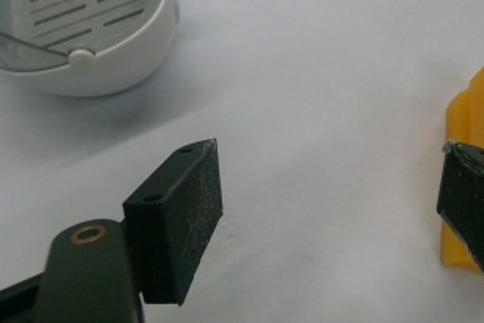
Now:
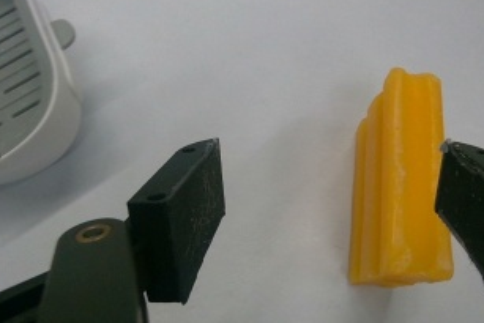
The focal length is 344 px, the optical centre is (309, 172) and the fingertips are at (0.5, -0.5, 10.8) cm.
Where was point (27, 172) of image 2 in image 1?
[110, 86]
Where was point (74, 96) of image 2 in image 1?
[176, 14]
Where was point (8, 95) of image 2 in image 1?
[102, 4]
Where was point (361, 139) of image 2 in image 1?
[460, 112]
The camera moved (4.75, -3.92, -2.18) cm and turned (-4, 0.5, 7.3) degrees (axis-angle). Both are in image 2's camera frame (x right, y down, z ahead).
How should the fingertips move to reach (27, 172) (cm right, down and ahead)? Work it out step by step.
Same point in image 1: (110, 86)
Lens distortion: small
With the camera's turn undone = (110, 86) rotated by (4, -0.5, -7.3) degrees = (91, 87)
Disparity in y = 87 - 172 = -85 px
Pixels from centre = 87 - 172 = -85 px
Depth = (focal length · move down - pixels from centre · move ahead) / disparity = (344 · (-3.92) - (-85) · (-2.18)) / (-85) = (-1348.48 - 185.3) / (-85) = -1533.78 / (-85) = 18.0 cm
Right of the camera ≈ -14.9 cm
Down from the camera ≈ 0.0 cm
Offset = (right, down, depth) - fingertips = (-14.9, 0.0, 18.0) - (0.5, -0.5, 10.8) = (-15.4, 0.5, 7.2) cm
Between the fingers? no
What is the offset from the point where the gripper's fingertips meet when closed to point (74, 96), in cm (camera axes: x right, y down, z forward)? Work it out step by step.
Same point in image 1: (176, 14)
Lens distortion: small
With the camera's turn undone = (176, 14) rotated by (4, -0.5, -7.3) degrees = (147, 3)
Disparity in y = 3 - 96 = -93 px
Pixels from centre = 3 - 172 = -169 px
Depth = (focal length · move down - pixels from centre · move ahead) / disparity = (344 · (-3.92) - (-169) · (-2.18)) / (-93) = (-1348.48 - 368.42) / (-93) = -1716.9 / (-93) = 18.5 cm
Right of the camera ≈ -12.8 cm
Down from the camera ≈ -4.1 cm
Offset = (right, down, depth) - fingertips = (-12.8, -4.1, 18.5) - (0.5, -0.5, 10.8) = (-13.3, -3.6, 7.7) cm
Between the fingers? no
